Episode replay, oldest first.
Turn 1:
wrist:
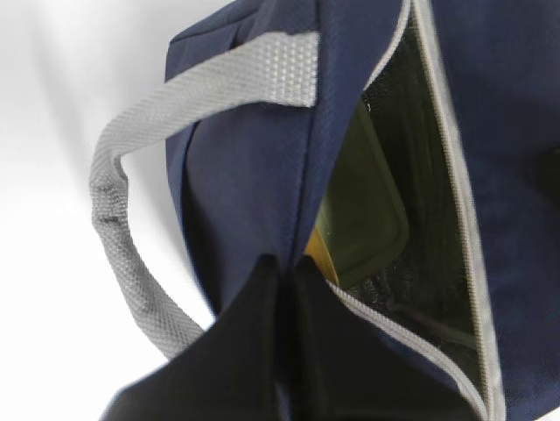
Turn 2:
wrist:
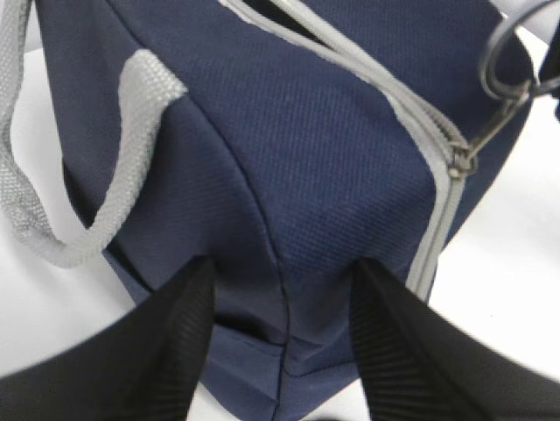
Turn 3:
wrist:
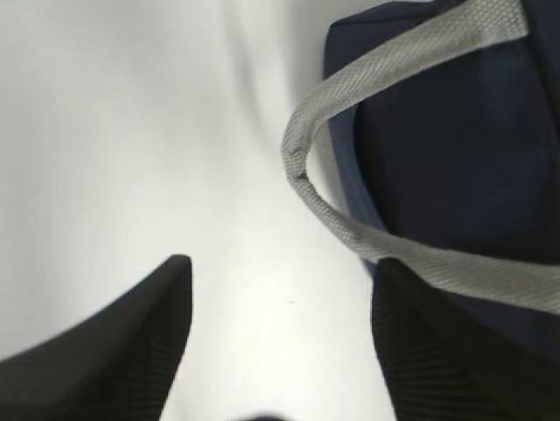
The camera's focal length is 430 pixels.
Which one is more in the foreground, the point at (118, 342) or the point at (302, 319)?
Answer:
point at (118, 342)
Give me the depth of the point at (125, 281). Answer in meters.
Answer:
0.319
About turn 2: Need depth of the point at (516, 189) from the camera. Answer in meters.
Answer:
0.400
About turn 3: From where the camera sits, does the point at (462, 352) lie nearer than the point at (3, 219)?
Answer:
Yep.
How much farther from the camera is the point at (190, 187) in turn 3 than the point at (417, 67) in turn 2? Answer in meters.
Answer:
0.189
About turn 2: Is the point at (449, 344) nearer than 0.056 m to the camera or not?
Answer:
Nope.
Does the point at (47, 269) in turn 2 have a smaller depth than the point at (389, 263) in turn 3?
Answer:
Nope.
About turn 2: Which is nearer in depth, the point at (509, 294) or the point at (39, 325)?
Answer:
point at (39, 325)
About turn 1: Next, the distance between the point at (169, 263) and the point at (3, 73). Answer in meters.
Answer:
0.161
